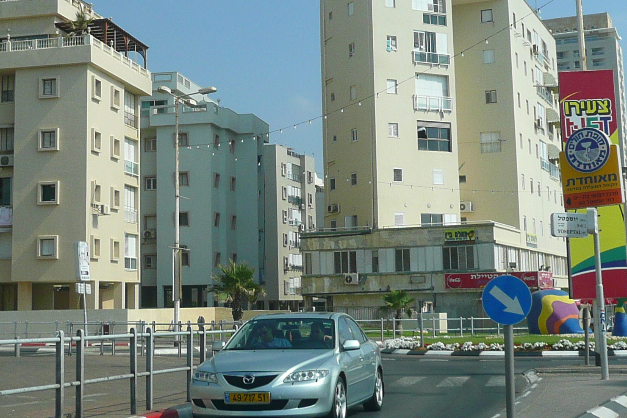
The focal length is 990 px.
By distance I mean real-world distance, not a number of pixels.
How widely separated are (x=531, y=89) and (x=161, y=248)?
29.7 metres

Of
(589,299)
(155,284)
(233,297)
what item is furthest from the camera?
(155,284)

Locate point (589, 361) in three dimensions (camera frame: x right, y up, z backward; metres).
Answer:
(7.25, -3.98, -26.92)

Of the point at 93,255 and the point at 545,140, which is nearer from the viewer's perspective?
the point at 93,255

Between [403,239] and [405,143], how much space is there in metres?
7.68

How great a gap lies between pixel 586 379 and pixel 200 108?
51233 millimetres

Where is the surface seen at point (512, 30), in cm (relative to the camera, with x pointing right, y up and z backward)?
(1394, 1253, -6925)

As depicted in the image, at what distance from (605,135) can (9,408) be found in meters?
12.3

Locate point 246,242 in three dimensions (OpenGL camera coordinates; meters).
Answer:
(-4.92, -2.43, -73.28)

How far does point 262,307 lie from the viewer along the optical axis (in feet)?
248

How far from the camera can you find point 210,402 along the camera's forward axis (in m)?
12.5

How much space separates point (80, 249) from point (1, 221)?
74.2 ft

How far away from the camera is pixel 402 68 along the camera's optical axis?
64.0 m

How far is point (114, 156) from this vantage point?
174 feet

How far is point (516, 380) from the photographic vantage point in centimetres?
2045

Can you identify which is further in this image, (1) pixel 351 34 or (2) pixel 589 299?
(1) pixel 351 34

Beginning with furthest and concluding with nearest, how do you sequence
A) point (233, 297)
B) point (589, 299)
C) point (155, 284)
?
point (155, 284) > point (233, 297) > point (589, 299)

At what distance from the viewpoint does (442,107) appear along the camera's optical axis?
6555 centimetres

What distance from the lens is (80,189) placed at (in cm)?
4941

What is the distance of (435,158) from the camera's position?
64961 mm

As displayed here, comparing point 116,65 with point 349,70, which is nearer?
point 116,65

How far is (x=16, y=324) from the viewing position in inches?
1680

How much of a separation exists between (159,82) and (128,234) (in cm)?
1900
